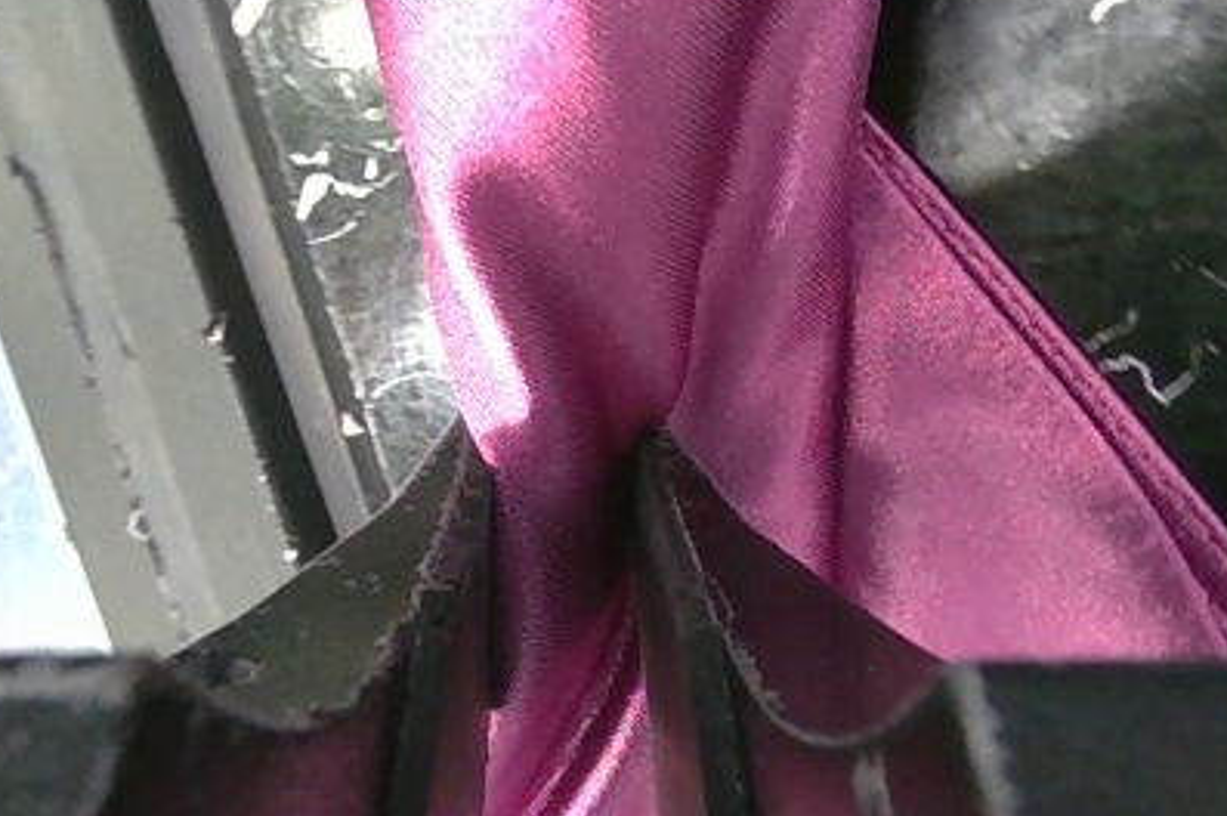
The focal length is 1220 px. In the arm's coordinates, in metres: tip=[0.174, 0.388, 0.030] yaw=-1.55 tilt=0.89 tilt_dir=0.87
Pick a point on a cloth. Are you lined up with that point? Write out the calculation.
Cloth: at (678, 236)
Where the gripper would land if lowered straight down: (676, 393)
Error right in the image ≈ 0.020 m
Error up in the image ≈ 0.033 m
Image right, in the arm's axes = (cos(yaw), sin(yaw)) = (cos(-1.55), sin(-1.55)) = (0.021, -1.000)
Image up, in the arm's axes = (-sin(yaw), cos(yaw)) = (1.000, 0.021)
Move = error right · image right + error up · image up = 0.020 · (0.021, -1.000) + 0.033 · (1.000, 0.021) = (0.033, -0.019) m
Goal = tip + move = (0.174, 0.388) + (0.033, -0.019) = (0.207, 0.369) m
Length of the move = √(0.033² + (-0.019)²) = 0.038 m
Lined up (within 0.02 m)? 0.038 ≥ 0.02, so no
